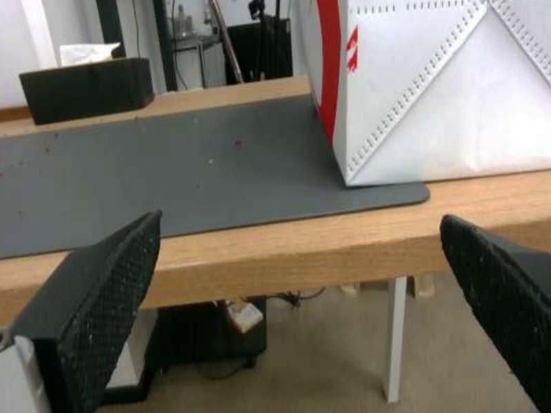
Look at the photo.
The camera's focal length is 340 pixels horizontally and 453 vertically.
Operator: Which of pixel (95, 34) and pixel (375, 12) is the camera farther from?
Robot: pixel (95, 34)
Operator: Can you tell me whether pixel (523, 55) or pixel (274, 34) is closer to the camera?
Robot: pixel (523, 55)
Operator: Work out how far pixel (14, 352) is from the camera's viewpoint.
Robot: approx. 6.1 centimeters
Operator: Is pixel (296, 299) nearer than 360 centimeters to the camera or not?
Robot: yes
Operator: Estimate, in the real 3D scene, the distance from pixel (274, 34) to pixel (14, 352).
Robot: approx. 194.5 centimeters
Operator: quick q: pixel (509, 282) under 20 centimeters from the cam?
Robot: yes
